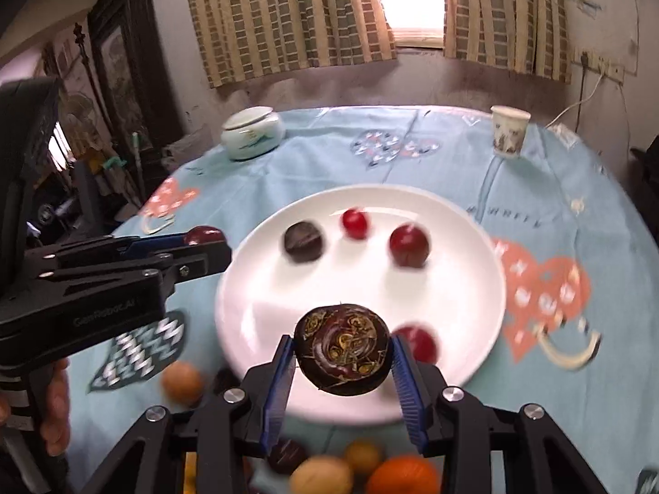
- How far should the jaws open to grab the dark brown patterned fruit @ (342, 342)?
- around 4 centimetres
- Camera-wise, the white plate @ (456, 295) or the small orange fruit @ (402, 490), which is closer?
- the small orange fruit
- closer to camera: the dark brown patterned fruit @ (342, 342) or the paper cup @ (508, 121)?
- the dark brown patterned fruit
